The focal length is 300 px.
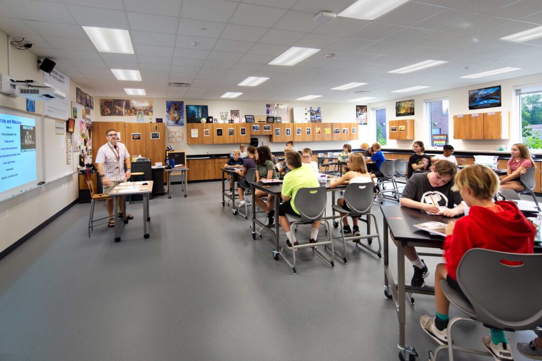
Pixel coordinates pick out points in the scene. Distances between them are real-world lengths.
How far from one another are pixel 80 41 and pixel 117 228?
290cm

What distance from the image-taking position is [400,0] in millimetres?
3527

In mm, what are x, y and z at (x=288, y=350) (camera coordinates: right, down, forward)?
(119, 1141, 2037)

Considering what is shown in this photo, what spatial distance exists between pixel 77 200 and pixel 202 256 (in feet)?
16.5

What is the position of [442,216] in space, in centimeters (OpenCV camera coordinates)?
(133, 28, 236)

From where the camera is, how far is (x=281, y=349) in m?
2.05

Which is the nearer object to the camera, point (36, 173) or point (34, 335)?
point (34, 335)

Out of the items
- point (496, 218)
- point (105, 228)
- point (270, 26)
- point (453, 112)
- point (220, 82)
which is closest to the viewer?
point (496, 218)

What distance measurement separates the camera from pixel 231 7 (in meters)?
3.56

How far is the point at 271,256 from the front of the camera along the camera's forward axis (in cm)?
373

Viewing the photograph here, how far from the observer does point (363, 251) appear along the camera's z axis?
3.83 m

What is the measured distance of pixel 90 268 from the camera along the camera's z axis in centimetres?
345

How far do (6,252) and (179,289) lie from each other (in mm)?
2657

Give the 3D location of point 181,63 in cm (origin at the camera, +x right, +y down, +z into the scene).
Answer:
(-177, -232, 601)

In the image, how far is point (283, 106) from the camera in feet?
39.7

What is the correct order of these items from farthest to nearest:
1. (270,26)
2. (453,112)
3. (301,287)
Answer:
(453,112) > (270,26) > (301,287)

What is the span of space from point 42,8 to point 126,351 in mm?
3847

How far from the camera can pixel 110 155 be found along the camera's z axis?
494cm

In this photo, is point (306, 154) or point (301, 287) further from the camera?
point (306, 154)

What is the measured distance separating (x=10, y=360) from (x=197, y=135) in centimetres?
932

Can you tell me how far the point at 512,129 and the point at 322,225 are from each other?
272 inches

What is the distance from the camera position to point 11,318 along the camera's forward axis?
243 centimetres
